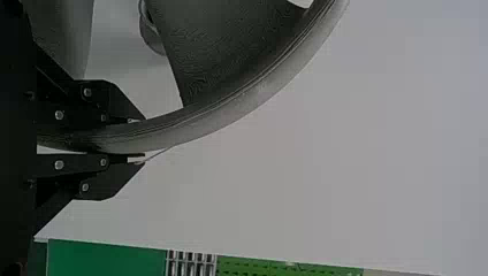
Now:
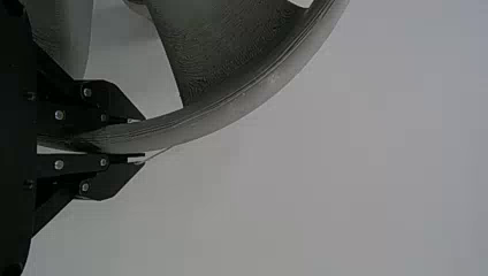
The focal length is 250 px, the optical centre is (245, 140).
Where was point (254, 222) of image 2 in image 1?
[234, 207]
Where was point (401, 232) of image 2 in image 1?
[337, 223]
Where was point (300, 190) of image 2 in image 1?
[269, 187]
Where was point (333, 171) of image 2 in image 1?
[293, 176]
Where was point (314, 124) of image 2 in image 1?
[284, 141]
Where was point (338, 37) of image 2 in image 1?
[309, 76]
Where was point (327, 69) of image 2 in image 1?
[298, 100]
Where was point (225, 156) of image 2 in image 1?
[216, 159]
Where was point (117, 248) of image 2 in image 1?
[134, 218]
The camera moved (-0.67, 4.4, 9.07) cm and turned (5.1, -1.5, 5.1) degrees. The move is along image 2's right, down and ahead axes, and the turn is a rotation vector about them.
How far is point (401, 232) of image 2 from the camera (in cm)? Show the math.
In image 1: (337, 223)
Lens distortion: small
With the camera's turn undone = (337, 223) rotated by (-5.1, 1.5, -5.1) degrees = (356, 240)
Shift in x = 356 - 401 = -45 px
Pixels from centre = 356 - 245 = 111 px
Depth = (focal length · move right - pixels from centre · move ahead) / shift = (250 · (-0.67) - 111 · 9.07) / (-45) = (-167.5 - 1006.77) / (-45) = -1174.27 / (-45) = 26.1 cm
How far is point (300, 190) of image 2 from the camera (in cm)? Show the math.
In image 1: (269, 187)
Lens distortion: small
With the camera's turn undone = (269, 187) rotated by (-5.1, 1.5, -5.1) degrees = (281, 208)
Shift in x = 281 - 300 = -19 px
Pixels from centre = 281 - 245 = 36 px
Depth = (focal length · move right - pixels from centre · move ahead) / shift = (250 · (-0.67) - 36 · 9.07) / (-19) = (-167.5 - 326.52) / (-19) = -494.02 / (-19) = 26.0 cm
